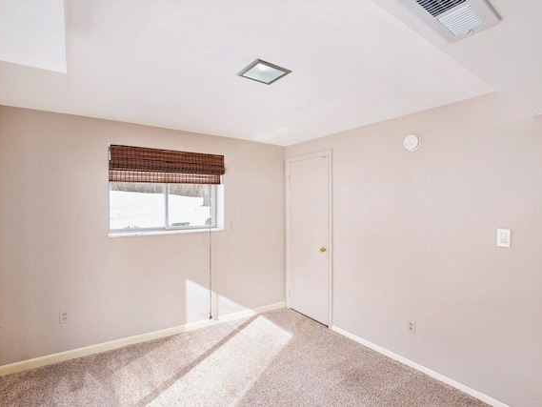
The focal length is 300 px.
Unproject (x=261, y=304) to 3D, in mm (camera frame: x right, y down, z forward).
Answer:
(-126, 1360, 4100)

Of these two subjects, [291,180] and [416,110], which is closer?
[416,110]

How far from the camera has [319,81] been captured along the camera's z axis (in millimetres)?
2065

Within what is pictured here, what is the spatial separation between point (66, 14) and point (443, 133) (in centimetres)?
259

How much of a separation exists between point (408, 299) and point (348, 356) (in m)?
0.80

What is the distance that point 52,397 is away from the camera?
235 centimetres

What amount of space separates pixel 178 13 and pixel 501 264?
256cm

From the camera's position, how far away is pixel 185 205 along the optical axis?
3.69m

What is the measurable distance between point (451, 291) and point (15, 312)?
370 cm

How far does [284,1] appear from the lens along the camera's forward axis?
1258 mm

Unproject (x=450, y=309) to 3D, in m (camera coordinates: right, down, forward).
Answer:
(1.46, 0.86, 2.43)

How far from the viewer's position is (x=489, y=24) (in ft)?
3.41

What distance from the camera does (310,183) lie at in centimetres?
385

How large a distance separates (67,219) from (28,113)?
98cm

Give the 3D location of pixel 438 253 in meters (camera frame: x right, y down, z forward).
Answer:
(1.41, 0.42, 2.51)

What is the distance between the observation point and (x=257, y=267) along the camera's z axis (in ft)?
13.4

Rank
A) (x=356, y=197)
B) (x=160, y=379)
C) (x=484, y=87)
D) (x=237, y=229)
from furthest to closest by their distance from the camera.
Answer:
(x=237, y=229), (x=356, y=197), (x=160, y=379), (x=484, y=87)

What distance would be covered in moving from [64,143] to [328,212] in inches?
109

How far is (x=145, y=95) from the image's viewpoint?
7.83ft

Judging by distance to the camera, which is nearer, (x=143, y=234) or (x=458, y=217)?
(x=458, y=217)

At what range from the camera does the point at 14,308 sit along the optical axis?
2698 millimetres

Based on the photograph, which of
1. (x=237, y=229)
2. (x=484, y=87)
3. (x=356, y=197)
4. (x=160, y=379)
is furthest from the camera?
(x=237, y=229)

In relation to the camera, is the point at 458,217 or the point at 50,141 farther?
the point at 50,141
